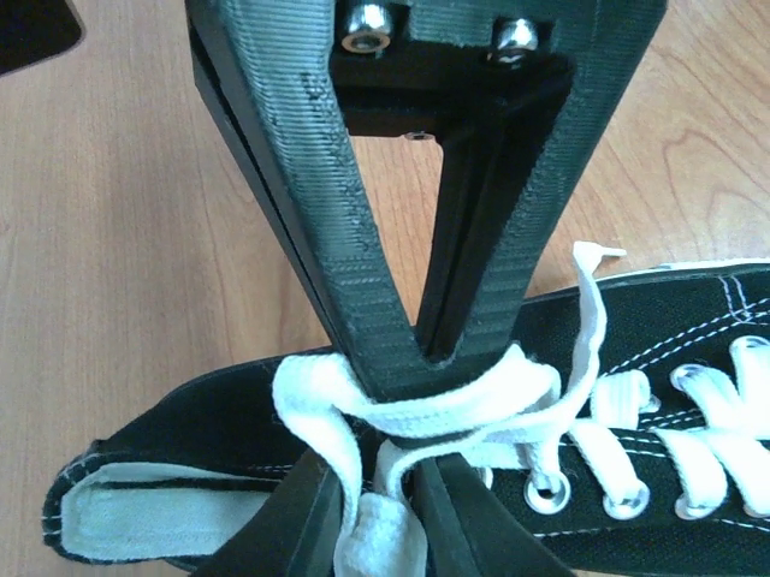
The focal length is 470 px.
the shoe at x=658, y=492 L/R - right
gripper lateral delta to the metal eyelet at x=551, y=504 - right: 3.6 centimeters
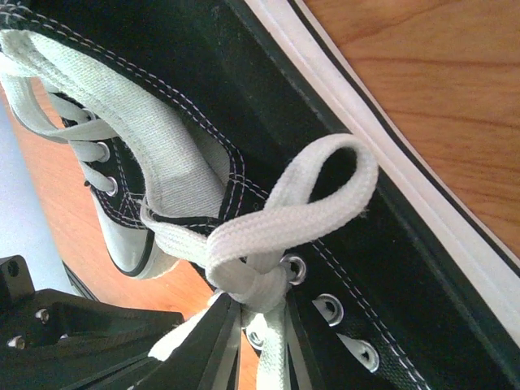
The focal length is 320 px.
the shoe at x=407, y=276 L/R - right
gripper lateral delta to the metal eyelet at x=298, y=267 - right: 1.0 centimeters
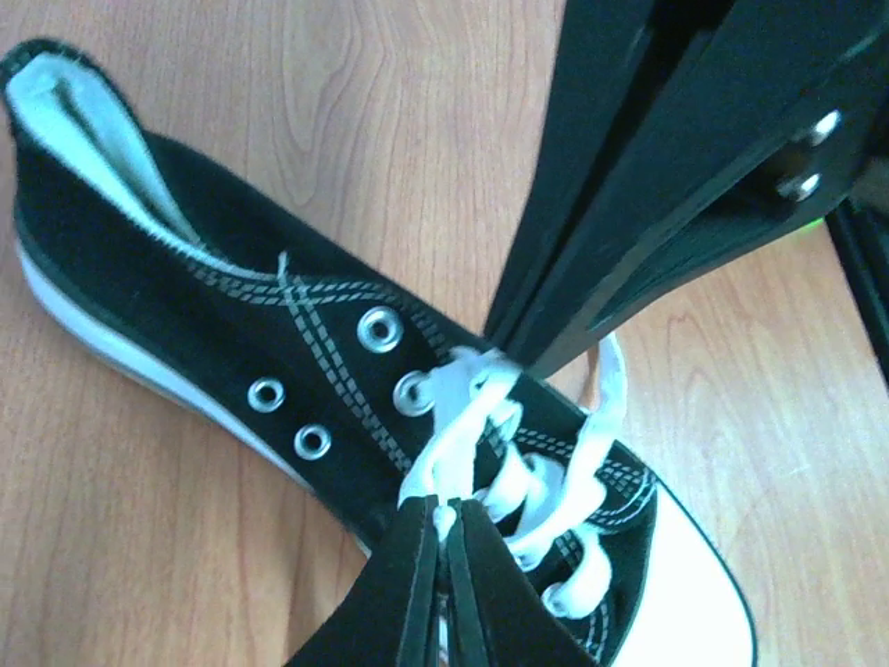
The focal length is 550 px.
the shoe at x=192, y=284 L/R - left
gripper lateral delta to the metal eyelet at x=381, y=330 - left: 1.4 centimeters
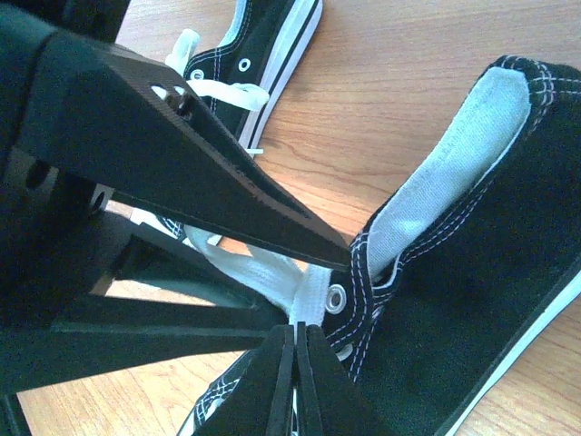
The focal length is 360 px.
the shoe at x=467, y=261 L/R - right
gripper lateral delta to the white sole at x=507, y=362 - right: 7.3 centimeters
